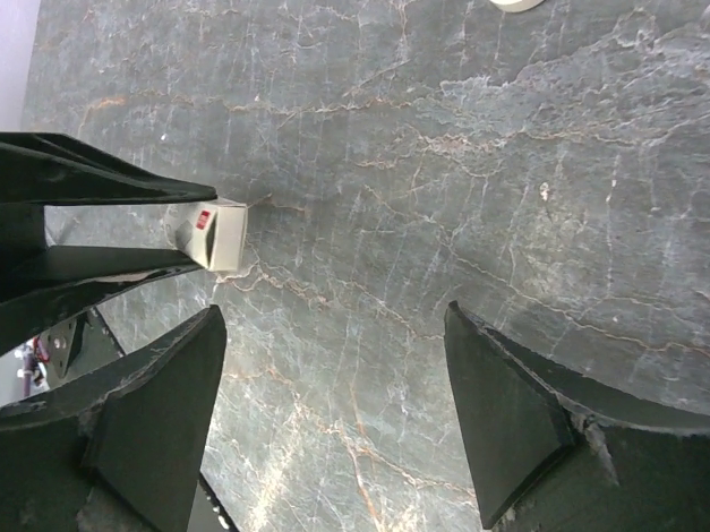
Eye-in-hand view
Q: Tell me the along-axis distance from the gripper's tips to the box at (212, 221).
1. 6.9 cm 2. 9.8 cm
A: 1.
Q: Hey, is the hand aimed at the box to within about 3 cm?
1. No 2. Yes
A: 1.
